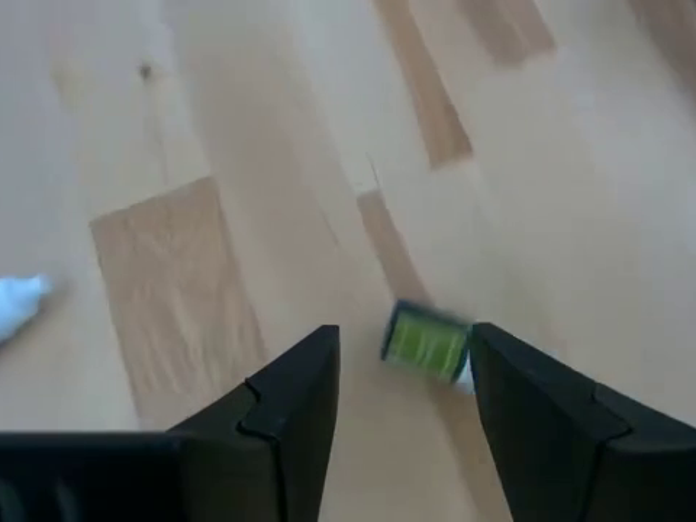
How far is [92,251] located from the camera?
0.165 m

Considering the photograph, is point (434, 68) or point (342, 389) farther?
point (434, 68)

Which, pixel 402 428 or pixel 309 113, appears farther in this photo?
pixel 309 113

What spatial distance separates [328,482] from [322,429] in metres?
0.068

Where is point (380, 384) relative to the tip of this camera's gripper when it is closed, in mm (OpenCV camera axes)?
(-4, 19, 37)

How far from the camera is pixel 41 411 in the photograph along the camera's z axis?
15.4 cm

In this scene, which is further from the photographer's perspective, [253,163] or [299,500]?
[253,163]

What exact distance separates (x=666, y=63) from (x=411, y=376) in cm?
14.1

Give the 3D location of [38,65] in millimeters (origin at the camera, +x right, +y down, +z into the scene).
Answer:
(-118, -75, 183)

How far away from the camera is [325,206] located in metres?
0.161

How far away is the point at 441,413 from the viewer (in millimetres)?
143

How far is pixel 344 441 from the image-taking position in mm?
144

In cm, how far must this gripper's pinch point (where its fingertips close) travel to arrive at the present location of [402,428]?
4.6

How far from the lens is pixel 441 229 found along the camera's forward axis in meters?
0.155

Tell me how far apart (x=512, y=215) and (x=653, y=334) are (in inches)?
2.24

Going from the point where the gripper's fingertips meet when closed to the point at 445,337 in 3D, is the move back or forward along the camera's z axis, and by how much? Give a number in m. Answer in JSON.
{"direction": "forward", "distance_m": 0.024}

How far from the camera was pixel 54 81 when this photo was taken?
0.181 meters

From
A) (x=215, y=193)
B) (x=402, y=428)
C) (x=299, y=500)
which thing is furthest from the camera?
(x=215, y=193)

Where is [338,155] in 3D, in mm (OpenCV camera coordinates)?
(-3, -36, 164)

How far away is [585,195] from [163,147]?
0.147 meters

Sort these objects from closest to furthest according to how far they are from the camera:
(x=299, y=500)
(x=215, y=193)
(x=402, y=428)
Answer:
1. (x=299, y=500)
2. (x=402, y=428)
3. (x=215, y=193)

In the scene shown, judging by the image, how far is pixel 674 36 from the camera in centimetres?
16.2

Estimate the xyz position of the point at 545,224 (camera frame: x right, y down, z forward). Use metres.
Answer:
(0.065, -0.012, 0.152)

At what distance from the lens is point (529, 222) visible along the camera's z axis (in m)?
0.153

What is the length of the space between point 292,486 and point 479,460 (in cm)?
9.3

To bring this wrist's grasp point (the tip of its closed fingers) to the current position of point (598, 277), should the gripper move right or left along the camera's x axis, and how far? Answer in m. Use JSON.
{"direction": "right", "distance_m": 0.066}

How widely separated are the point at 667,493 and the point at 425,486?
10.3 centimetres
